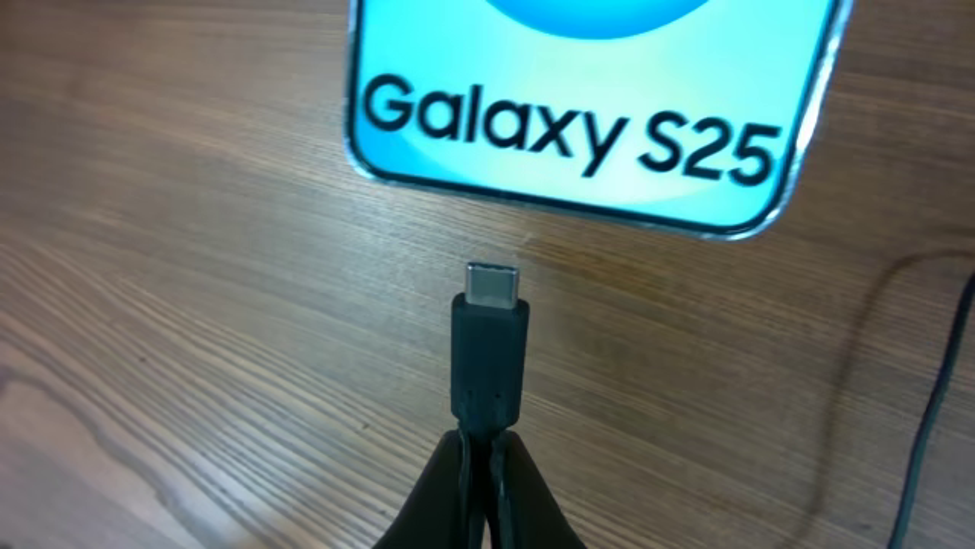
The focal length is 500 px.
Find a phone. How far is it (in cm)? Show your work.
Position in the image: (607, 109)
Edges: (346, 119), (815, 119)
Size in the image = 815 - 346 = 469 px
True size ≈ 7.3 cm
Depth = focal length · true size / size in the image = 500 · 7.3 / 469 = 7.8 cm
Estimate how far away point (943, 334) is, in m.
0.242
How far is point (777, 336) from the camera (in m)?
0.262
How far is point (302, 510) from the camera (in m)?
0.318
